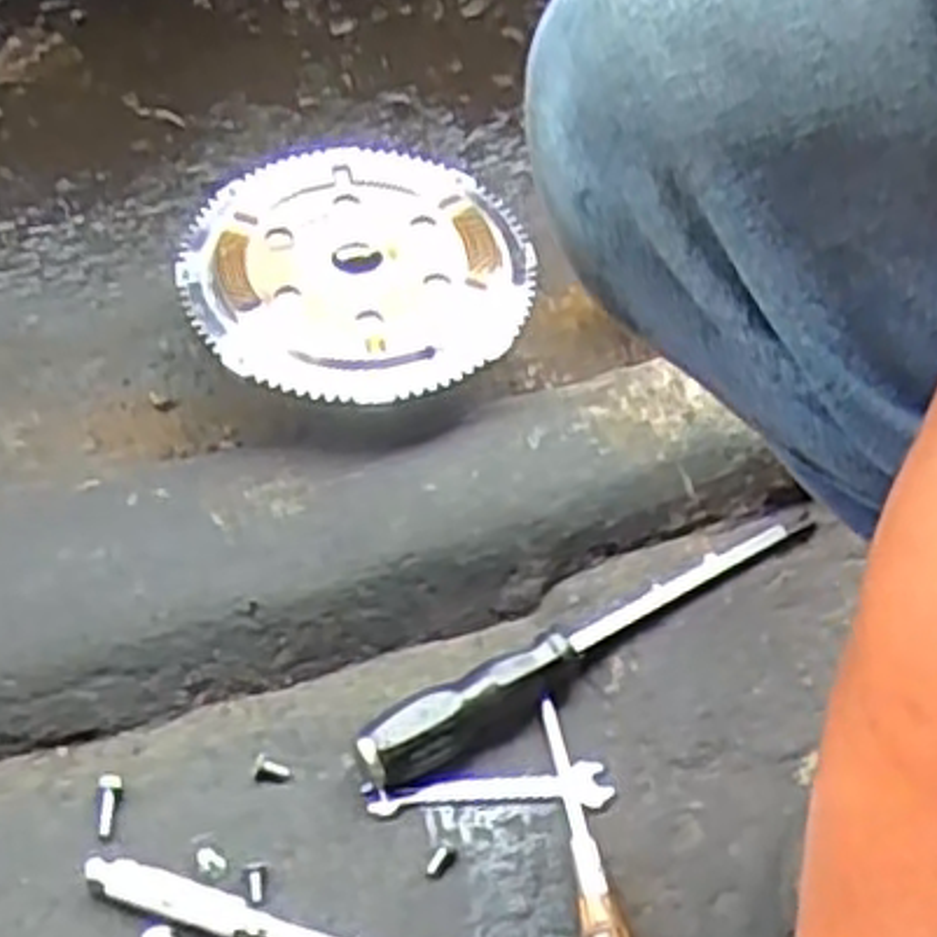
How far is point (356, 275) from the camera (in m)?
0.70
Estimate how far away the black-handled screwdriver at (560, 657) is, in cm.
63.6
